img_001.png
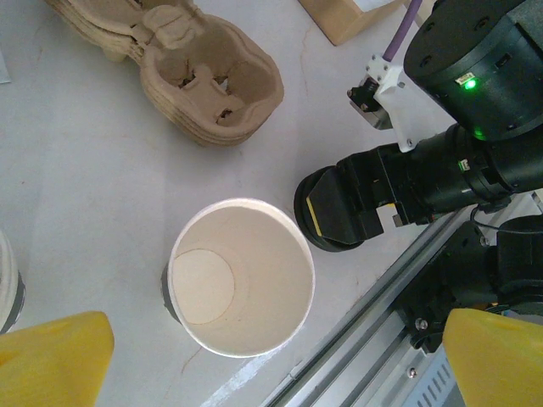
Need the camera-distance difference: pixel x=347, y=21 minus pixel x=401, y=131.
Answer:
16.9 centimeters.
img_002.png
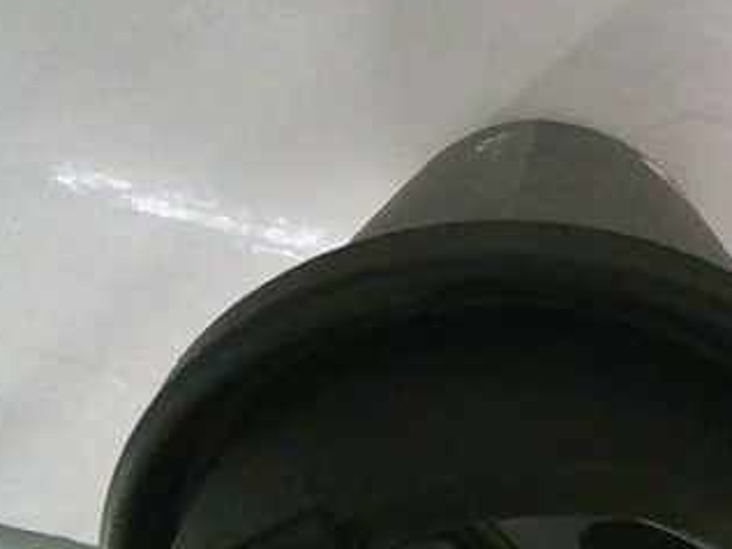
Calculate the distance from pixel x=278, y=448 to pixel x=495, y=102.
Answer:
11.6 centimeters.
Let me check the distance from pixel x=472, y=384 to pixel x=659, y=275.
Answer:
1.8 centimeters.
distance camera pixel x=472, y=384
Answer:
7.4 centimeters.
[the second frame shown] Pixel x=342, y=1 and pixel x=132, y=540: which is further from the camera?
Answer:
Pixel x=342, y=1.
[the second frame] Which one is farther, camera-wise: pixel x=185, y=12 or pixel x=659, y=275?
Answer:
Pixel x=185, y=12.
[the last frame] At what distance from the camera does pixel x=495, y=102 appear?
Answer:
18.0 centimeters.
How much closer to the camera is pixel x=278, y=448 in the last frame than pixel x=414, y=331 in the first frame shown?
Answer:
28.0 centimeters.
